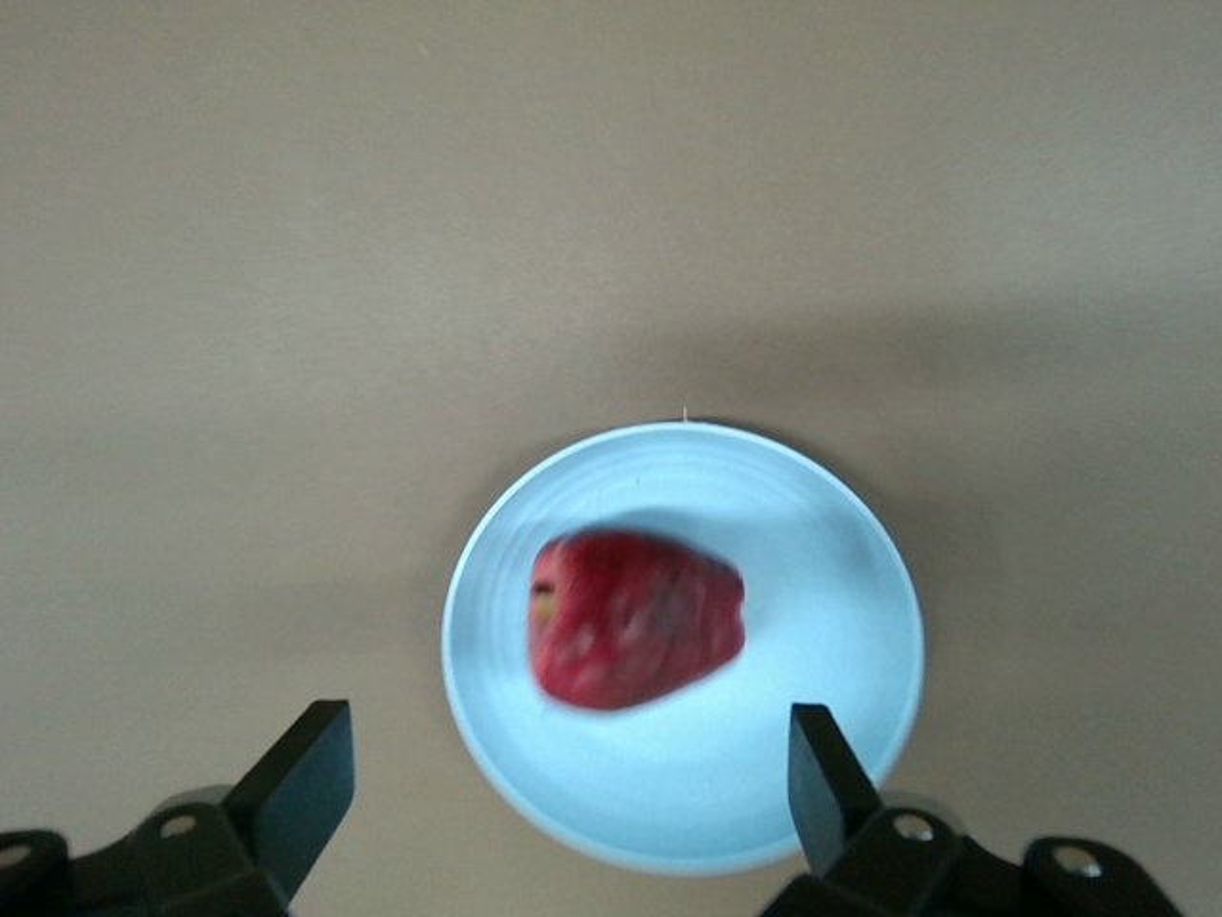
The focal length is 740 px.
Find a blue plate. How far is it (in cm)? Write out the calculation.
Pixel: (669, 784)
Opposite edges: (503, 794), (856, 498)
Size in pixels = sqrt((856 - 503)**2 + (794 - 498)**2) = 461 px
True size ~ 19.6 cm
Depth = focal length * true size / size in pixels = 740 * 19.6 / 461 = 31.5 cm
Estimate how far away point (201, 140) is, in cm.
30.9
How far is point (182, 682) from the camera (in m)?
0.354
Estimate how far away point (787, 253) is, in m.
0.299
